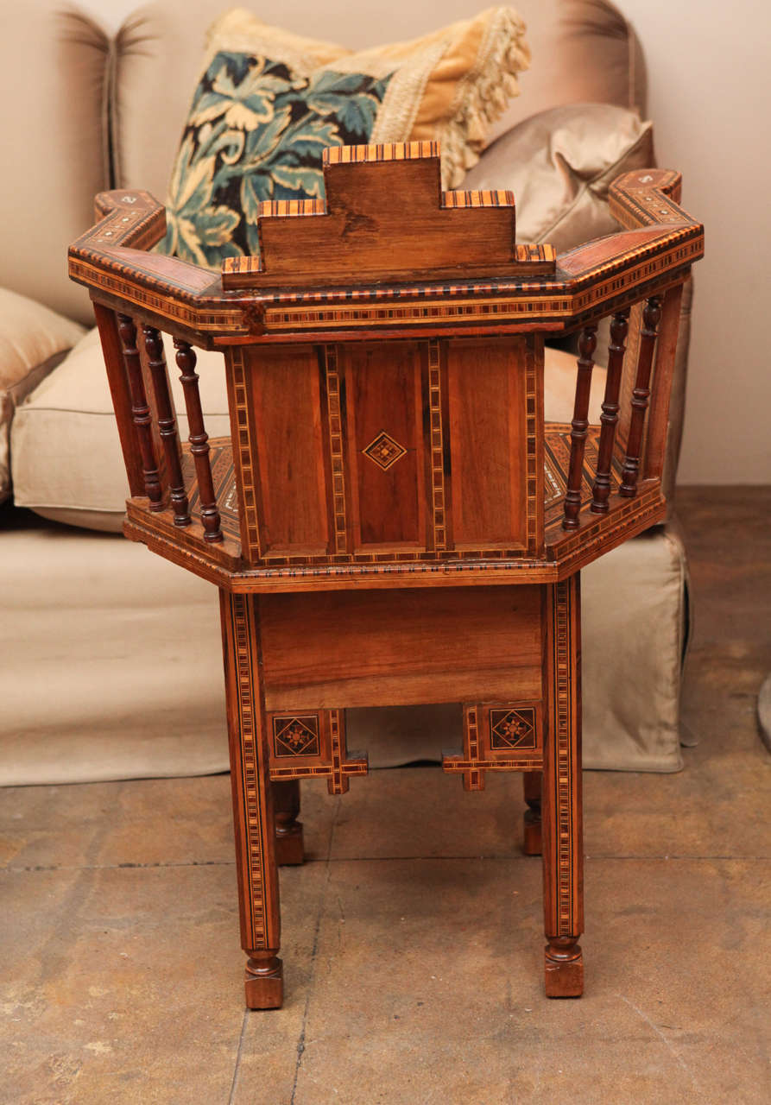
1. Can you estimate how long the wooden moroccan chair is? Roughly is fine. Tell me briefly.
Roughly 0.8 m at its longest.
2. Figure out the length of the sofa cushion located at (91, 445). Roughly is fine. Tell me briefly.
Looks like 0.7 m.
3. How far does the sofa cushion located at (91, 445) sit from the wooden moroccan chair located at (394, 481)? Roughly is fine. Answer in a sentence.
I'd say 0.6 m.
